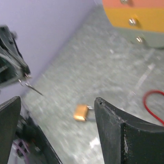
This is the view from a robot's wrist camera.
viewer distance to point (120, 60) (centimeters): 57
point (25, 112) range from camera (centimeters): 72
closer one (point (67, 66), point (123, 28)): point (123, 28)
